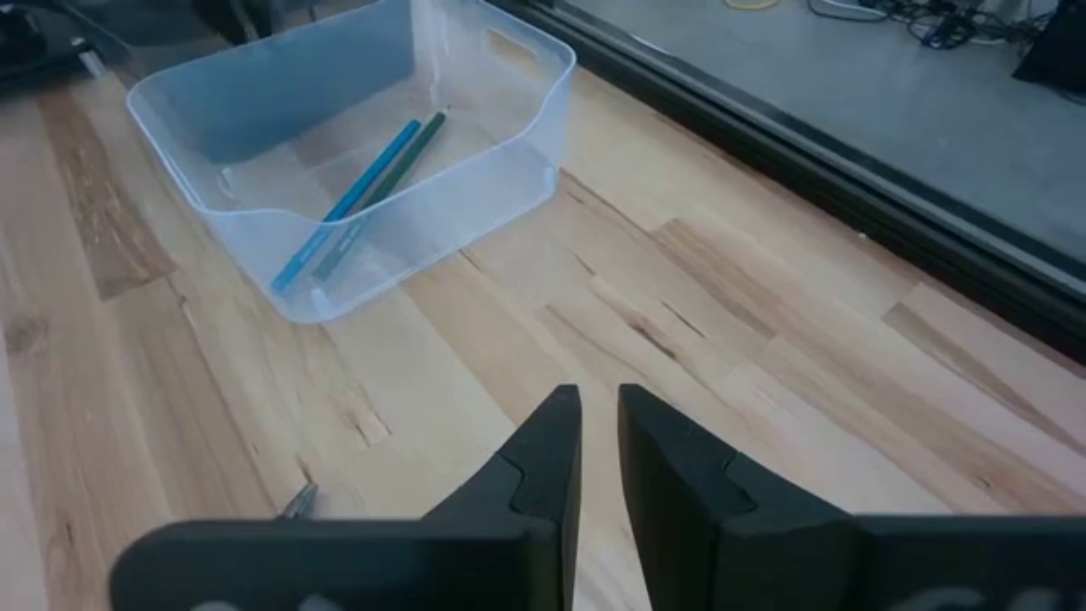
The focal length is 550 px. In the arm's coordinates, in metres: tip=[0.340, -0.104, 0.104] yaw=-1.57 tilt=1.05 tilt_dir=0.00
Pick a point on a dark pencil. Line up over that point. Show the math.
Dark pencil: pixel (394, 170)
Going straight down, the gripper lands at: (571, 570)
Offset right in the picture ≈ -0.106 m
Offset up in the picture ≈ 0.229 m
Picture right, in the arm's axes = (cos(yaw), sin(yaw)) = (cos(-1.57), sin(-1.57)) = (0.001, -1.000)
Picture up, in the arm's axes = (-sin(yaw), cos(yaw)) = (1.000, 0.001)
Move = offset right × picture right + offset up × picture up = -0.106 × (0.001, -1.000) + 0.229 × (1.000, 0.001) = (0.229, 0.106) m
New position = tip + move = (0.340, -0.104) + (0.229, 0.106) = (0.569, 0.002) m
Distance to move = √(0.229² + 0.106²) = 0.252 m
Lined up to begin with (within 0.02 m)? 0.252 ≥ 0.02, so no
